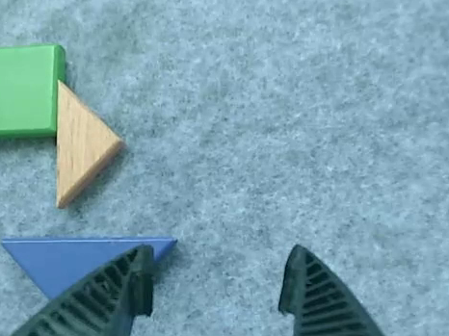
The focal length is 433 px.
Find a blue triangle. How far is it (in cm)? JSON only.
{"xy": [77, 257], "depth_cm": 15.6}
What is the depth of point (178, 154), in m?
0.164
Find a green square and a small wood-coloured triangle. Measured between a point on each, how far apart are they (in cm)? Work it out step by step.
Green square: at (15, 90), depth ≈ 16.7 cm
Small wood-coloured triangle: at (83, 142), depth ≈ 16.1 cm
Difference in the image plane ≈ 3.4 cm
Depth difference = 16.7 − 16.1 = 0.6 cm
Total distance = √(difference in the image plane² + depth difference²) = √(3.4² + 0.6²) = 3.5 cm
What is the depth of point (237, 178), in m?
0.160
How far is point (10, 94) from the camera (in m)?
0.167
